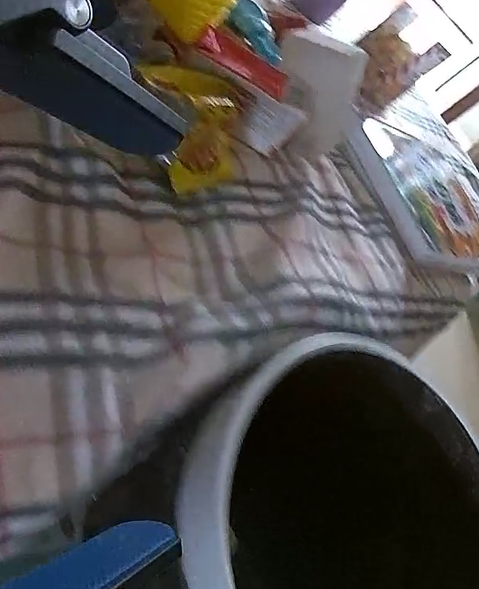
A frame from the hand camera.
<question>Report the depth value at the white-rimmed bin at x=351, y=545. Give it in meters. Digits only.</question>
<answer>0.272</answer>
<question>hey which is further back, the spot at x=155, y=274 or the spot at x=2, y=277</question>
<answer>spot at x=155, y=274</answer>
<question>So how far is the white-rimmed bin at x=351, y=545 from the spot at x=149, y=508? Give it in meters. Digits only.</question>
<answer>0.168</answer>
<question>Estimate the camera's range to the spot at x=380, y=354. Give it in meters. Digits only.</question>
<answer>0.243</answer>
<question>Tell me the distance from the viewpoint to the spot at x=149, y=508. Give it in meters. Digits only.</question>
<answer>0.165</answer>
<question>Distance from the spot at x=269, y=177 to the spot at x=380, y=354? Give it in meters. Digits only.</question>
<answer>0.130</answer>
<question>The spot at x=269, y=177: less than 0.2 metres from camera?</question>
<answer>No</answer>
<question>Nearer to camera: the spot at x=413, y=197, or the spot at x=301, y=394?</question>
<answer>spot at x=301, y=394</answer>
